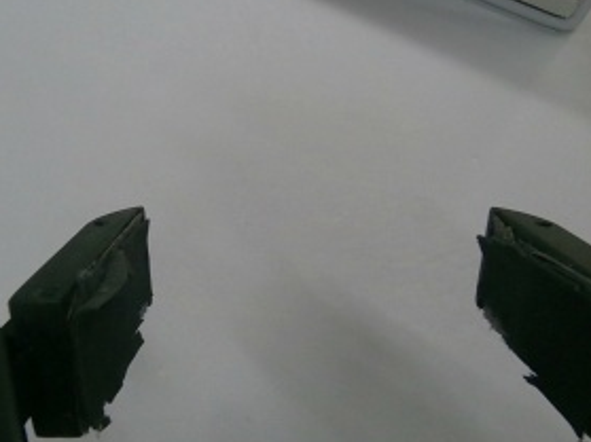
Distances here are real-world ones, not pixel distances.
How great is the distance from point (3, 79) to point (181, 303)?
125mm

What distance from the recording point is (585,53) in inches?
7.75

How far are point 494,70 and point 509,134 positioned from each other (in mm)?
33

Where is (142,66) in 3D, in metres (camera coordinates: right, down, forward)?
(-0.063, -0.064, 0.185)

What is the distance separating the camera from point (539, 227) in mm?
87

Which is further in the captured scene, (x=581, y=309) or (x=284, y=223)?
(x=284, y=223)

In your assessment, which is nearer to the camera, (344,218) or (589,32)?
(344,218)

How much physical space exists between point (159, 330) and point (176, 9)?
0.147 meters

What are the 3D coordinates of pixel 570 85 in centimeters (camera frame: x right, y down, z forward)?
(11.0, -5.5, 18.8)

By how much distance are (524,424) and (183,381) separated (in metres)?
0.093

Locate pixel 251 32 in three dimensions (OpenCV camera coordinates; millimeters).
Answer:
(-19, -82, 197)

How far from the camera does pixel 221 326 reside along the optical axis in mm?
135

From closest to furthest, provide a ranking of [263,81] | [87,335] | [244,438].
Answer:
[87,335] → [244,438] → [263,81]

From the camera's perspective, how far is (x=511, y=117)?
178 mm

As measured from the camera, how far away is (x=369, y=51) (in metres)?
0.193

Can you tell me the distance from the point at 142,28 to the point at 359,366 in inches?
6.50

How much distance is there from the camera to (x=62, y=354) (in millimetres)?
64

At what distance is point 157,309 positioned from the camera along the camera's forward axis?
0.449ft

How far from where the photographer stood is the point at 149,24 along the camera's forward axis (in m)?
0.198

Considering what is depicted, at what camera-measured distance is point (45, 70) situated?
18.3 cm

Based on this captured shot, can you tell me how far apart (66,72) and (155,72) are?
3.7 cm

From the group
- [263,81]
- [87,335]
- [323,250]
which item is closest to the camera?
[87,335]
